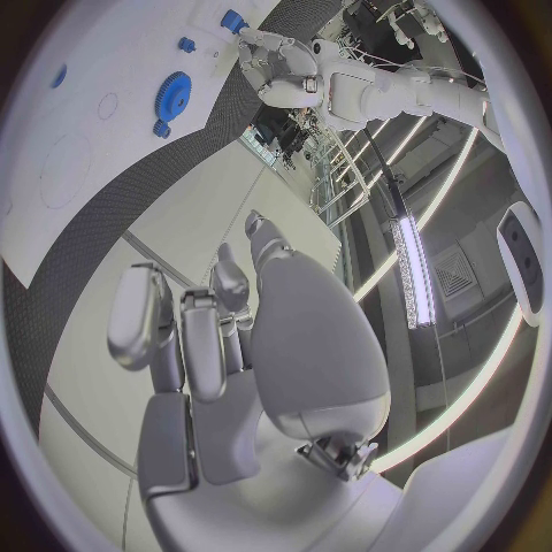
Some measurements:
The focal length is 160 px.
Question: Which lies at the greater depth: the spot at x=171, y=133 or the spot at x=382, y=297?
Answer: the spot at x=382, y=297

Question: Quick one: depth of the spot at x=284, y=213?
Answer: 1326 mm

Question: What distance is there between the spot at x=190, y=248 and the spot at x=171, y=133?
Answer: 969 mm

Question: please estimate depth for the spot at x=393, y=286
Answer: 2064 mm

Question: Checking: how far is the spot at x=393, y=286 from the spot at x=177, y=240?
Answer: 2887 mm

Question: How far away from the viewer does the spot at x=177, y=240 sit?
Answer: 1007 mm

